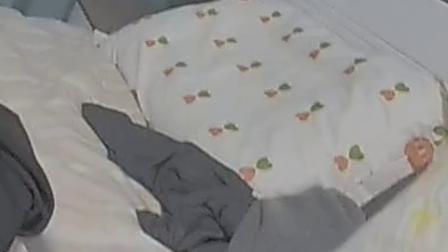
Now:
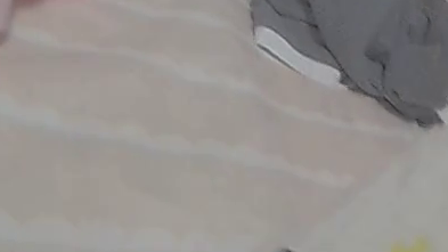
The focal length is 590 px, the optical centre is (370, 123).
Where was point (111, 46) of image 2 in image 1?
out of view
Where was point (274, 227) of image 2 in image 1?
out of view
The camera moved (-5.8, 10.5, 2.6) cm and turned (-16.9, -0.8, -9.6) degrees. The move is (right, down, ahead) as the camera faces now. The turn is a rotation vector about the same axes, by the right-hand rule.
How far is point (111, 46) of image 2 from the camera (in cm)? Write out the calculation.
Match in image 1: out of view, so can't triangulate
Depth ≈ 40.0 cm
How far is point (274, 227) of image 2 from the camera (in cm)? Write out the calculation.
Match in image 1: out of view, so can't triangulate
Depth ≈ 38.6 cm
